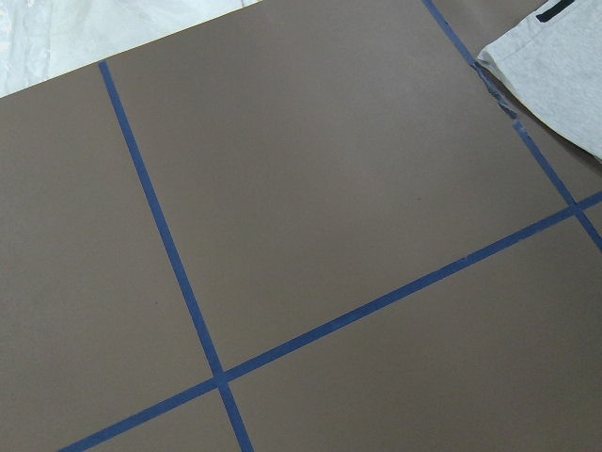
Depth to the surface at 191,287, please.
The estimated depth of the surface at 191,287 from the camera is 44.0 cm.
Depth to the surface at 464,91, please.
The estimated depth of the surface at 464,91 from the camera is 50.8 cm.
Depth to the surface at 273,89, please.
The estimated depth of the surface at 273,89 from the camera is 51.3 cm.
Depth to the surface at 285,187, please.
The estimated depth of the surface at 285,187 from the camera is 47.3 cm.
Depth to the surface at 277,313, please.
The estimated depth of the surface at 277,313 from the camera is 43.1 cm.
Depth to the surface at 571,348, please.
The estimated depth of the surface at 571,348 from the camera is 41.6 cm.
